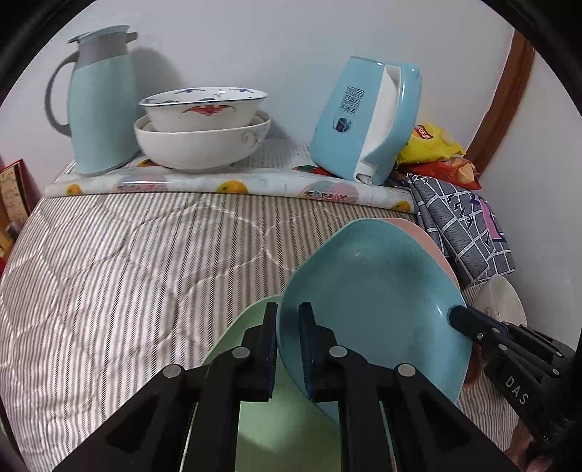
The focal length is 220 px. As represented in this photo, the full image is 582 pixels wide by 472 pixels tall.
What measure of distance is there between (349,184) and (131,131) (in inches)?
13.56

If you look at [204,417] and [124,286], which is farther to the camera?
[124,286]

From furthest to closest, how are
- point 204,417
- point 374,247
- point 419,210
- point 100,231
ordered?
point 419,210, point 100,231, point 374,247, point 204,417

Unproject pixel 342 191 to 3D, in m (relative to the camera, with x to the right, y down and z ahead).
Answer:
(0.072, -0.080, 0.280)

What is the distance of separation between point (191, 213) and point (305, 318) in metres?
0.194

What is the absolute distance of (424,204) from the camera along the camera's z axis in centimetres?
28.3

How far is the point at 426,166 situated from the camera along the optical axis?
0.358 metres

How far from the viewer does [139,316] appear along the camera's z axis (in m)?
0.157

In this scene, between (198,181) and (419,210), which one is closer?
(198,181)

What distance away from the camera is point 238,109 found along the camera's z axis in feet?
0.702

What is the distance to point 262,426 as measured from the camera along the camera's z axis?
127 mm

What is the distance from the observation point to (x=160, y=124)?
0.663 ft

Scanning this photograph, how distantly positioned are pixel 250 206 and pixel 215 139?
9.1 centimetres

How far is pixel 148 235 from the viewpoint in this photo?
0.207 metres

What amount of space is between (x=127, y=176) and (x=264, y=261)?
215 millimetres

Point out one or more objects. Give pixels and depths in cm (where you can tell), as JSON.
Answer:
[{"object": "blue squarish plate", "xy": [374, 290], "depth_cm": 16.2}, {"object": "blue thermos jug", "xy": [98, 105]}, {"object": "blue kettle", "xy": [363, 120], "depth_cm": 25.3}, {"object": "green plate", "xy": [276, 428], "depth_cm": 12.7}, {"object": "fruit-print mat", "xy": [218, 185], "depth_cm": 24.9}, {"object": "striped quilted cover", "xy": [127, 272], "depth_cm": 17.7}]

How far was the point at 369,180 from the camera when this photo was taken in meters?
0.297

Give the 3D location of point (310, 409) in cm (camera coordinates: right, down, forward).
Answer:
(1.7, 12.0, 14.0)
